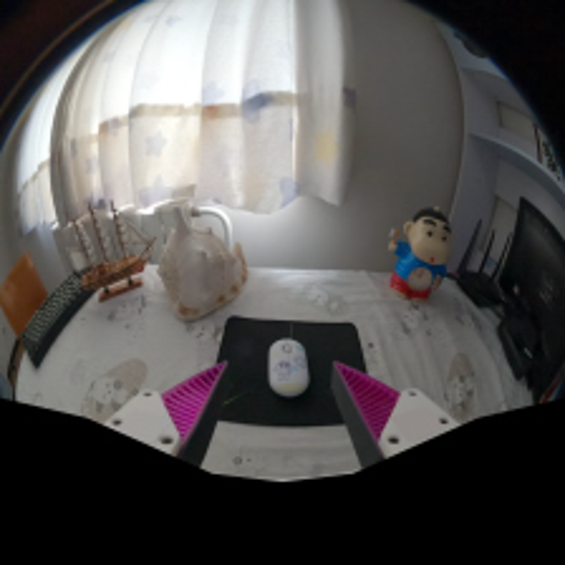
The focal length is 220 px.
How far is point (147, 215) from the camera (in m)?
0.596
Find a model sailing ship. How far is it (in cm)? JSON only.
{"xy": [114, 278], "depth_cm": 39.7}
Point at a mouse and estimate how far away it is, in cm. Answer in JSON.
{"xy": [288, 377], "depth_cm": 29.4}
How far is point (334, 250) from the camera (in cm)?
77.7
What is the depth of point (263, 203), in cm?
54.3
